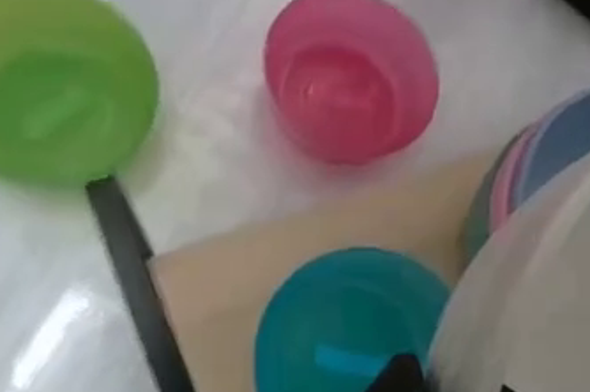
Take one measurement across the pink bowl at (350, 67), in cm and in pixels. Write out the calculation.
Physical span ≈ 11.6 cm
Opposite edges: (273, 98), (427, 46)
Apparent span = √((427 − 273)² + (98 − 46)²) = 163 px
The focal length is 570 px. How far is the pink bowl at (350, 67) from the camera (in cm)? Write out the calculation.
Distance from the camera = focal length × physical span / apparent span = 570 × 11.6 / 163 = 40.6 cm
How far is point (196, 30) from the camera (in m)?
0.40
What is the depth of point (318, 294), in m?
0.34
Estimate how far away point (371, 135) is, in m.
0.41
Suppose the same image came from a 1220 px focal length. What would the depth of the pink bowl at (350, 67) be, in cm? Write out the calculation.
Distance from the camera = focal length × physical span / apparent span = 1220 × 11.6 / 163 = 86.8 cm
